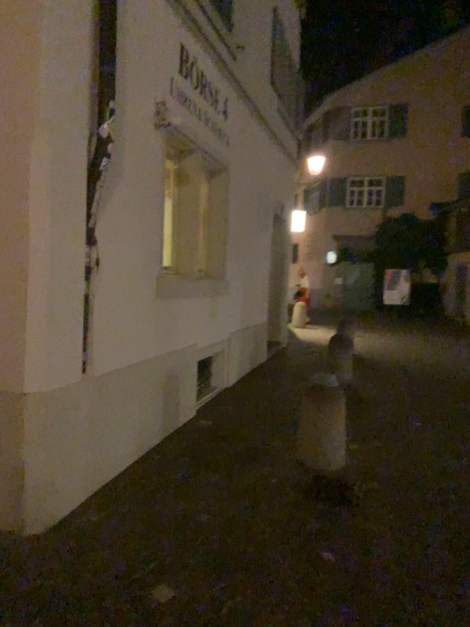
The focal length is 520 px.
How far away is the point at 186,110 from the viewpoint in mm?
4645

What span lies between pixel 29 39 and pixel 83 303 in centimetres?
144

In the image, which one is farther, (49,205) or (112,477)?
(112,477)

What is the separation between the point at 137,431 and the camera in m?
3.95

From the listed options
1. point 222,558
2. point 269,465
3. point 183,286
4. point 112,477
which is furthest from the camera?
point 183,286

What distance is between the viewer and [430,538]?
312 centimetres

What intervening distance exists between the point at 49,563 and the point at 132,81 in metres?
2.98

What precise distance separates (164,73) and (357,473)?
11.3 ft

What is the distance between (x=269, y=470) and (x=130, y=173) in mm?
2387

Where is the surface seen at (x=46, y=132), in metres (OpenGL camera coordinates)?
(-0.97, 0.91, -2.71)

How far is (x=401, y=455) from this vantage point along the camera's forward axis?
4457 mm

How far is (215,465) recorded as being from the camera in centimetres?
392

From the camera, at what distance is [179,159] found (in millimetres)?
4867

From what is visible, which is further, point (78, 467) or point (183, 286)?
point (183, 286)

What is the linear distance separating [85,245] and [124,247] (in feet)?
1.71

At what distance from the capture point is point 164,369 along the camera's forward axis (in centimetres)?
440

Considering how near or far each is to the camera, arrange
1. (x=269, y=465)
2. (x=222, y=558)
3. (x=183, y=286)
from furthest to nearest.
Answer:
(x=183, y=286)
(x=269, y=465)
(x=222, y=558)

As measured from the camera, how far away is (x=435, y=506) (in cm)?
355

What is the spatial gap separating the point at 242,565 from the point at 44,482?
3.77 ft

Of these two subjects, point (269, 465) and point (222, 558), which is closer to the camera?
point (222, 558)

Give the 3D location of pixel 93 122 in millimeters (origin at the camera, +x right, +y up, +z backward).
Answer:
(-834, 1089, -3082)

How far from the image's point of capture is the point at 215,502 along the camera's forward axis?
3.33 m

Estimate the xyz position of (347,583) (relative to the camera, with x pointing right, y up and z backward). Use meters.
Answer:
(0.57, -1.38, -2.61)
